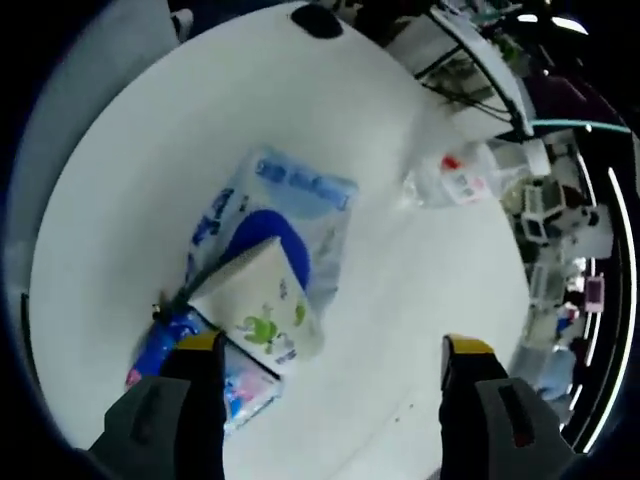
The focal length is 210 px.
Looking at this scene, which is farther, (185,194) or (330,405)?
(330,405)

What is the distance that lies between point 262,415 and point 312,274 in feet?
0.578

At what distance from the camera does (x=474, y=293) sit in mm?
323

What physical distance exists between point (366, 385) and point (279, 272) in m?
0.207

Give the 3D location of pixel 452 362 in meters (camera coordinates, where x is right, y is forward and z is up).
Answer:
(0.053, 0.071, -0.051)

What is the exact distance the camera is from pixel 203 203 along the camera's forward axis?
6.32 inches

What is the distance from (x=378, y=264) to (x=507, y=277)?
447mm

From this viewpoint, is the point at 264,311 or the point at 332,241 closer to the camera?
the point at 264,311

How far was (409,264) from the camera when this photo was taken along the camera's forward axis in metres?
0.250

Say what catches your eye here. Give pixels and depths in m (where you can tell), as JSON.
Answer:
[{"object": "bag", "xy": [290, 205], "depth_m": 0.185}, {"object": "clear water bottle", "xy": [455, 180]}, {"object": "cup", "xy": [263, 311], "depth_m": 0.111}, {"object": "packet", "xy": [160, 346]}]

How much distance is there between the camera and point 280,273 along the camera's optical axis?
4.77 inches

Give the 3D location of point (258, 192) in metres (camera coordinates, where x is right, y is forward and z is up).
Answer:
(-0.063, 0.175, 0.046)

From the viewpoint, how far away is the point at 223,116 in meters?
0.164

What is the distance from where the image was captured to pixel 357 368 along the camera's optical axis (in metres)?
0.220

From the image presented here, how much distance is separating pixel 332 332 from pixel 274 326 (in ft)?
0.354

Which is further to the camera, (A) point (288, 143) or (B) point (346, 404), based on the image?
(B) point (346, 404)

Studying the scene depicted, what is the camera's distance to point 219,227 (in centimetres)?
16.1

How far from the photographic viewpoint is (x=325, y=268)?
0.192 meters
